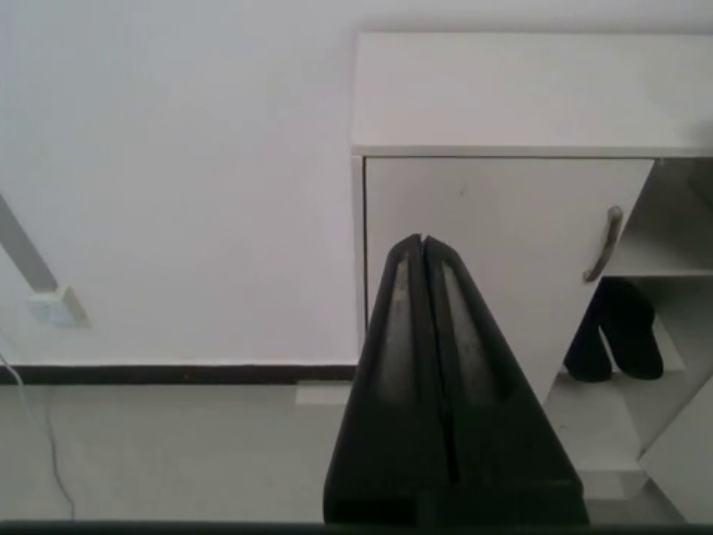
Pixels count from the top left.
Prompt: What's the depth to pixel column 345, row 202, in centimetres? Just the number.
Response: 72.5

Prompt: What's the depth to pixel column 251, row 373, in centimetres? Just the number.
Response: 102.7

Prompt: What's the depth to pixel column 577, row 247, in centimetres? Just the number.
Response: 42.7

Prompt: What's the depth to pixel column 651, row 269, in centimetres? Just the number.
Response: 53.5

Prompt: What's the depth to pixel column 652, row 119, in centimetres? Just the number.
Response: 37.9

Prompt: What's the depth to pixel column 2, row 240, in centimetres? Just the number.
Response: 76.8

